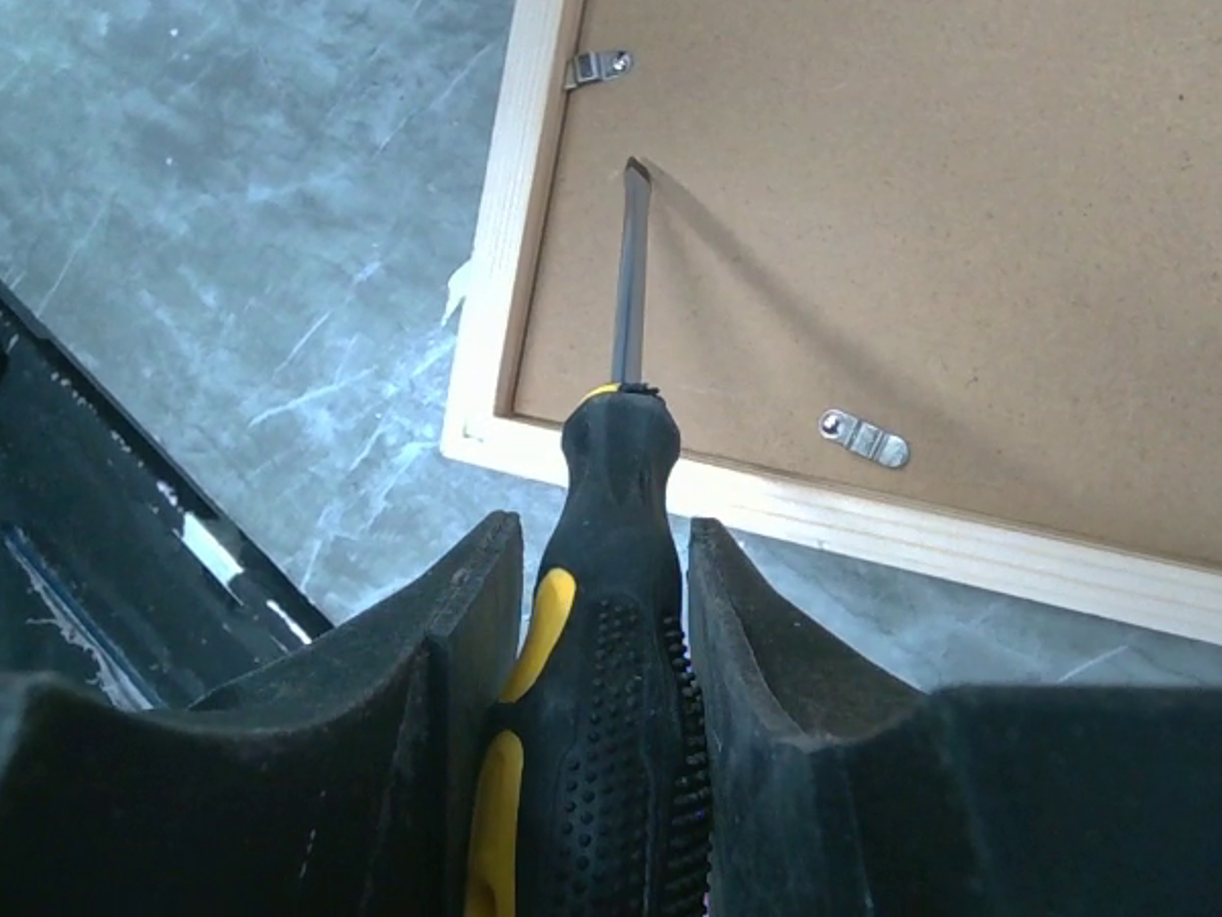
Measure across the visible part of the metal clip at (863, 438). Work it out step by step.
True size: about 2.3 cm
Edges: (822, 419), (907, 459)
Size in the image = sqrt((907 - 822)^2 + (459 - 419)^2) = 94 px
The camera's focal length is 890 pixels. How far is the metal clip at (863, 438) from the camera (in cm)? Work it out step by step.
Depth = focal length * true size / size in the image = 890 * 2.3 / 94 = 21.8 cm
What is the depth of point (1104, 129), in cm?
20.4
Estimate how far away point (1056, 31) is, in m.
0.21
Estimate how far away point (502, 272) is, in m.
0.25
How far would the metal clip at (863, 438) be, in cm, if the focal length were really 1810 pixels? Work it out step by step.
Depth = focal length * true size / size in the image = 1810 * 2.3 / 94 = 44.3 cm
